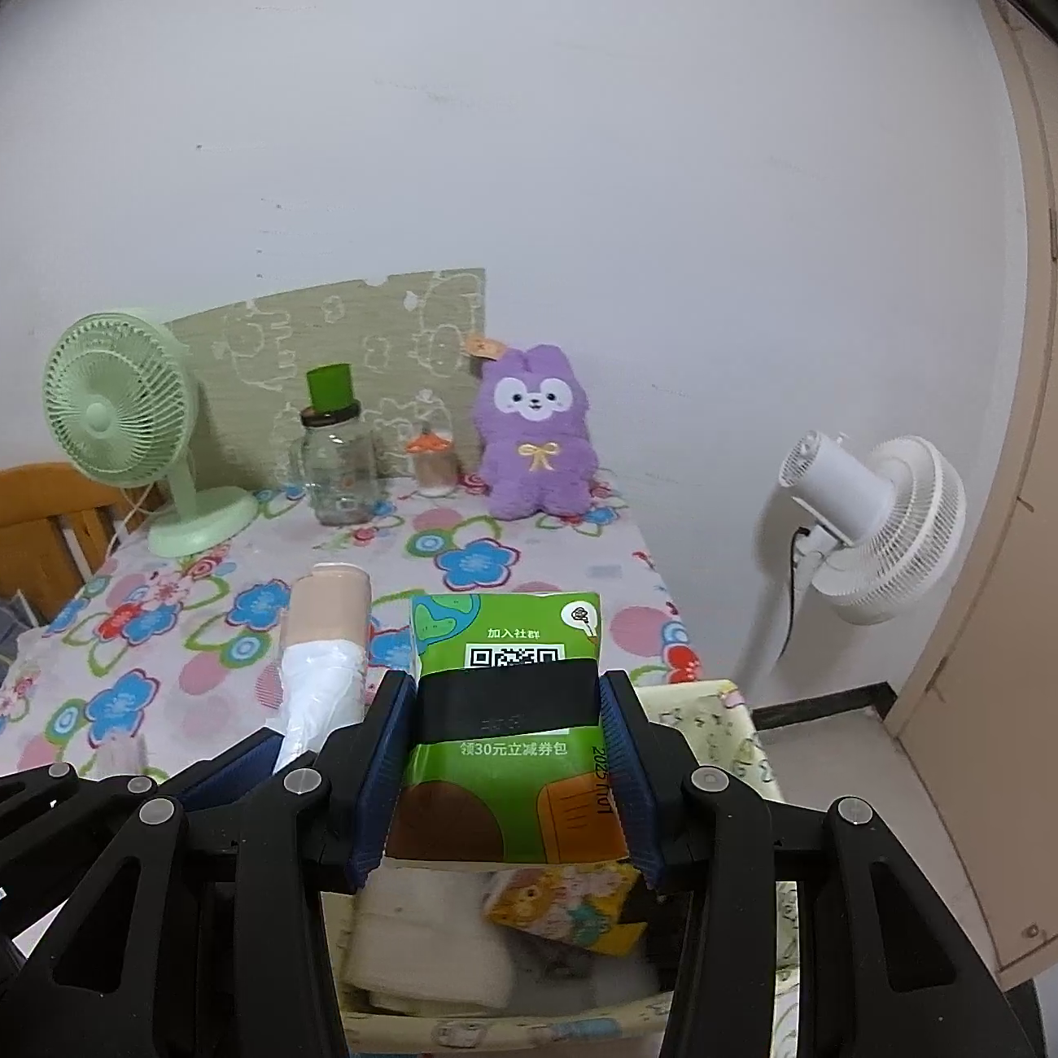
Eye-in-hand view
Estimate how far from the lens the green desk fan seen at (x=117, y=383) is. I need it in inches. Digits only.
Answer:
15.0
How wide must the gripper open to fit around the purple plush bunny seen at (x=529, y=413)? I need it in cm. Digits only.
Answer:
12.1
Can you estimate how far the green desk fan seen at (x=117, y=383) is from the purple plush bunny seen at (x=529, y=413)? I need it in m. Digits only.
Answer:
0.461
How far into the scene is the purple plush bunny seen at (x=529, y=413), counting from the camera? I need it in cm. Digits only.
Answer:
55.2
